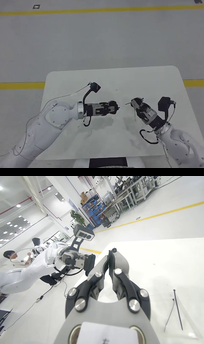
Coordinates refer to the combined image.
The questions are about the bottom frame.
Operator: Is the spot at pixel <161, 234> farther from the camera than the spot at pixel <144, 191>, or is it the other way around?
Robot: the spot at pixel <144, 191>
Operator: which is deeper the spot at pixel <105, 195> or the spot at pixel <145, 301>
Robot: the spot at pixel <105, 195>
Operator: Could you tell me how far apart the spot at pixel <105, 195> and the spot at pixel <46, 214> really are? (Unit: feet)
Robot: about 17ft
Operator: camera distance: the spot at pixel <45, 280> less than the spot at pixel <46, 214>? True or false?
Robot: true
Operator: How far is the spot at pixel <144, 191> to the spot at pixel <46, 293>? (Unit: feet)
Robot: about 18ft
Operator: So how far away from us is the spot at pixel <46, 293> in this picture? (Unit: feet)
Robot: about 8ft
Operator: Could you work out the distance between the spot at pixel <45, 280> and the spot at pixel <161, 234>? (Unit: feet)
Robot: about 12ft
